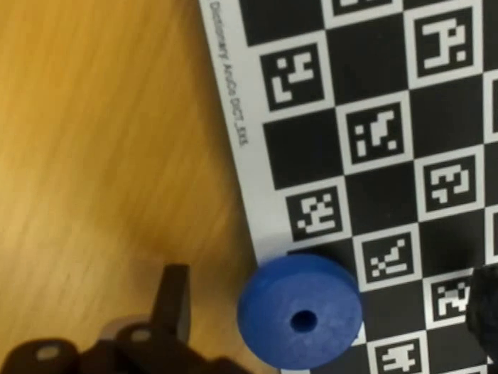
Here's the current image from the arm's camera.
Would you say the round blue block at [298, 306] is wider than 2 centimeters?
Yes.
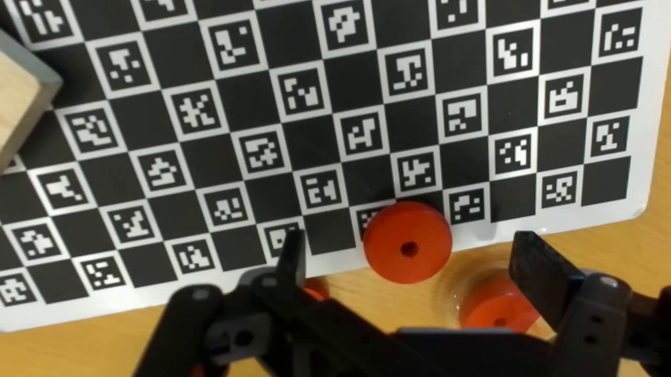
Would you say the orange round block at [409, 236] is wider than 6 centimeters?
No.
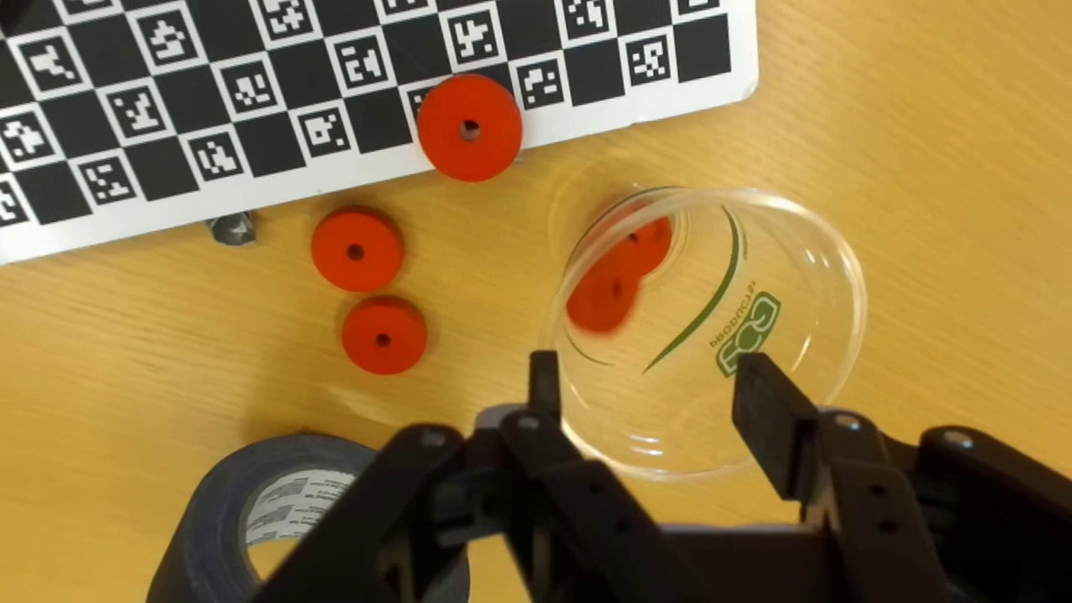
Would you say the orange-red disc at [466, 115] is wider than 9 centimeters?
No.
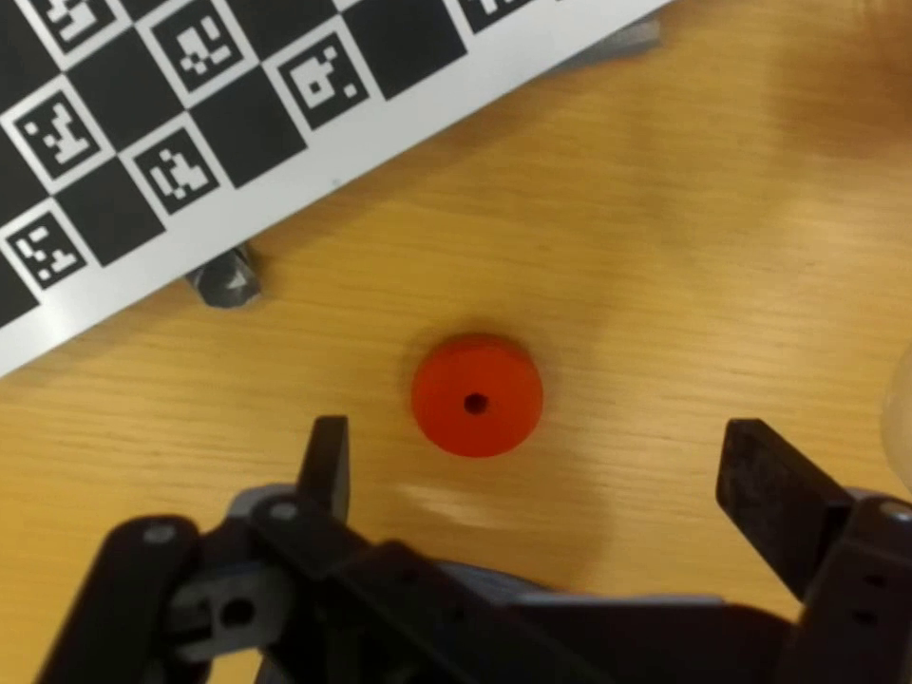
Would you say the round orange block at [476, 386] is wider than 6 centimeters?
No.
